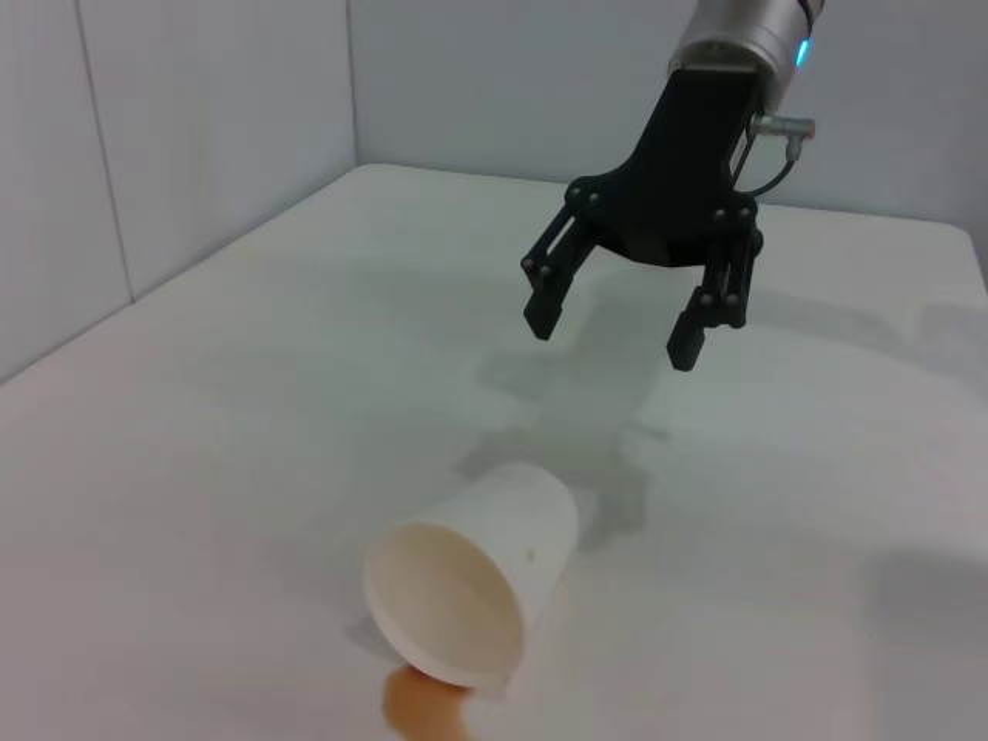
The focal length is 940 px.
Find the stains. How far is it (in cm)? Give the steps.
Position in the image: (425, 709)
Edge pixels: (382, 703), (463, 703)
Size in the image = 463 − 382 = 81 px
Real size ≈ 3.1 cm
Depth = focal length × real size / size in the image = 940 × 3.1 / 81 = 36.0 cm
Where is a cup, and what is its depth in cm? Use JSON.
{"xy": [471, 570], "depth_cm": 35.4}
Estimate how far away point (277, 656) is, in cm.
38.4
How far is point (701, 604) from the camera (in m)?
0.415
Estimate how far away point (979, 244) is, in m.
0.854
